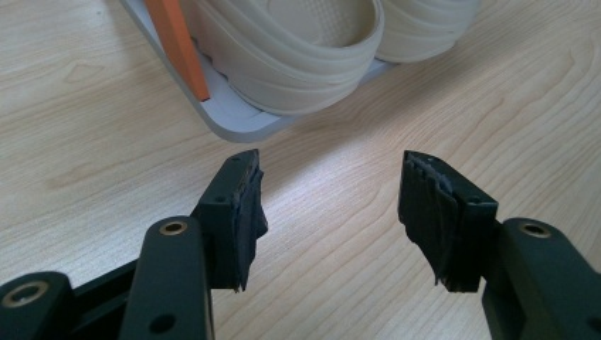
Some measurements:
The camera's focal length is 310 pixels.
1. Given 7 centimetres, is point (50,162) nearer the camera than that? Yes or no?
no
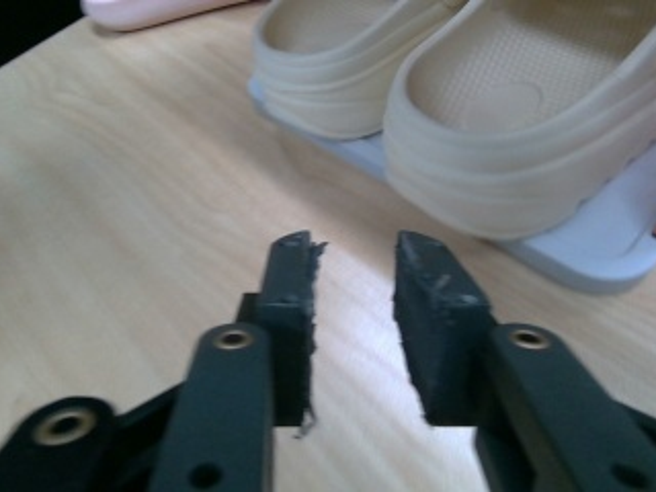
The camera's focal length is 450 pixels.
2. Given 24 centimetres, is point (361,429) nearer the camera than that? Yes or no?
yes
